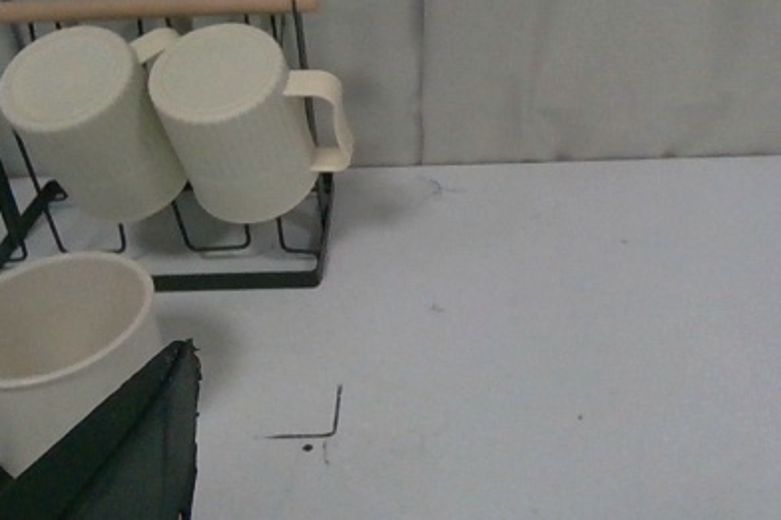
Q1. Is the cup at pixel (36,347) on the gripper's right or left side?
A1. Left.

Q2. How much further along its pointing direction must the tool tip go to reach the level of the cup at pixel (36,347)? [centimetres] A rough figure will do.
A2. Around 23 centimetres.

